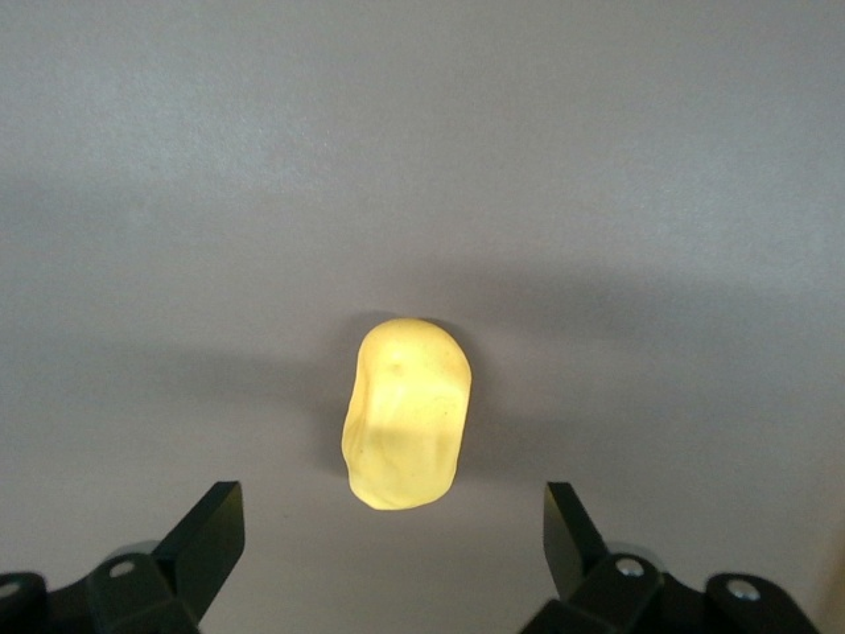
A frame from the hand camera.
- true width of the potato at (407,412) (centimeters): 5.6
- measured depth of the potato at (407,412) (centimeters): 22.7
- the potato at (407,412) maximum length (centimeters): 9.0
